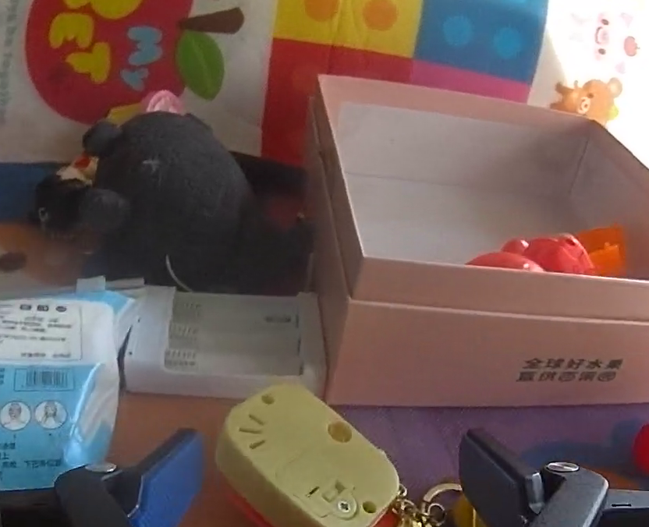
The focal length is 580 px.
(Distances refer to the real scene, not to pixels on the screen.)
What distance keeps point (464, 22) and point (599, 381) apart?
27.5cm

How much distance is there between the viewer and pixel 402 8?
0.374 metres

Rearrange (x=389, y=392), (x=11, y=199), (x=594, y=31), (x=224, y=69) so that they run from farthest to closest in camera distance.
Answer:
(x=594, y=31) → (x=224, y=69) → (x=11, y=199) → (x=389, y=392)

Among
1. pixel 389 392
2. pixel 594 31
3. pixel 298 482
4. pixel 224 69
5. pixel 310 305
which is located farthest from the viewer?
pixel 594 31

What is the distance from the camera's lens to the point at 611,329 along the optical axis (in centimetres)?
20.6

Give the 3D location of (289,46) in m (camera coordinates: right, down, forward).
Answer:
(-0.023, -0.145, 0.370)

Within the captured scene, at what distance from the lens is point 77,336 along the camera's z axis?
17.4cm

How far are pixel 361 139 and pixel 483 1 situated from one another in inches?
5.79

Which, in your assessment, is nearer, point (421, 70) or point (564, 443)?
point (564, 443)

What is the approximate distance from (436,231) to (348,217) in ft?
0.456

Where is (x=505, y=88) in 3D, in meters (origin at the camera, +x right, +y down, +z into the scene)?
(0.135, -0.132, 0.409)

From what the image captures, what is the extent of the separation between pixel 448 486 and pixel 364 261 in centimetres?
8.6

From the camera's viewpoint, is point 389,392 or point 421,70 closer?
point 389,392

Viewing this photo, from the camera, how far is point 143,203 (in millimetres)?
227

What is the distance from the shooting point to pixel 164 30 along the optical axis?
0.349 m

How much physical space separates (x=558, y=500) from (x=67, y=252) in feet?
0.844

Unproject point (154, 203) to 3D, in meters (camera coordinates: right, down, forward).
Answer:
(-0.068, -0.025, 0.227)

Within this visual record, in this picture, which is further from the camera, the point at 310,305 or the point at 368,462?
the point at 310,305

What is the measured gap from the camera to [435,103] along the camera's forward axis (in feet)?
1.153

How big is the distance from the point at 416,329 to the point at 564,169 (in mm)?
245

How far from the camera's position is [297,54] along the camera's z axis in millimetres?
373

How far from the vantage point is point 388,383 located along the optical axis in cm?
21.3

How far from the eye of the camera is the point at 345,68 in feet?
1.253
